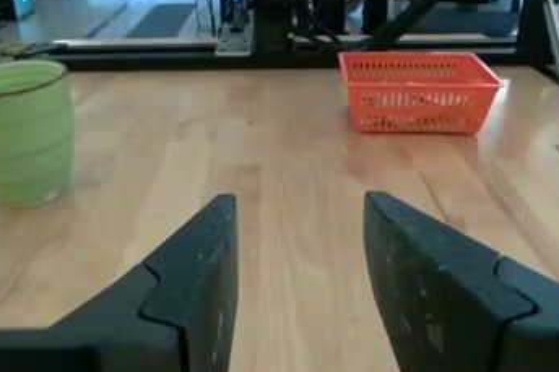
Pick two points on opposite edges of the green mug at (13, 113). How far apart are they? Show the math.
True span ≈ 12.2 cm
Opposite edges: (4, 64), (32, 204)
Span in the image = sqrt((32 - 4)^2 + (204 - 64)^2) = 143 px
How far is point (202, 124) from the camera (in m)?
0.57
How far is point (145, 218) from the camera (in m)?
0.41
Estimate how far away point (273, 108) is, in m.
0.61
